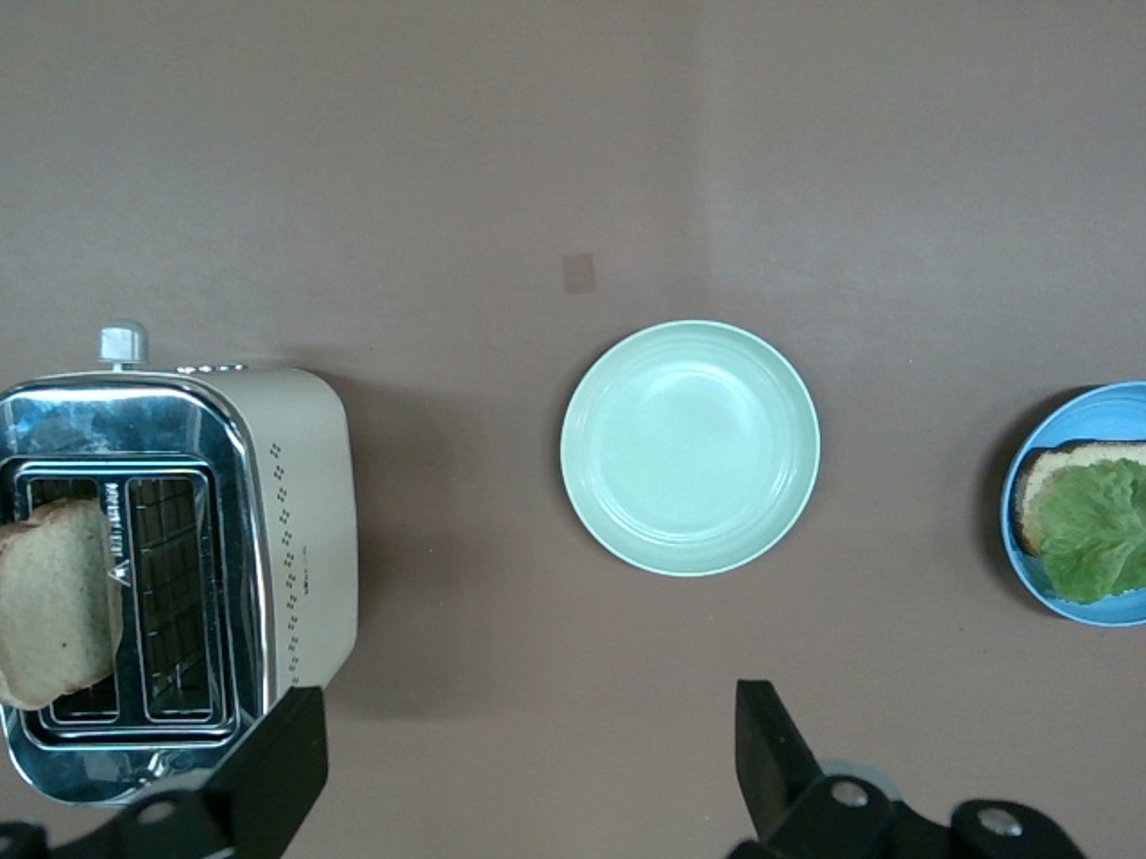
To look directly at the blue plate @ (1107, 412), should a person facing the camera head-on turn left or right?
Left
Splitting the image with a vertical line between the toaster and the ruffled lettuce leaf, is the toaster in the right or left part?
Left
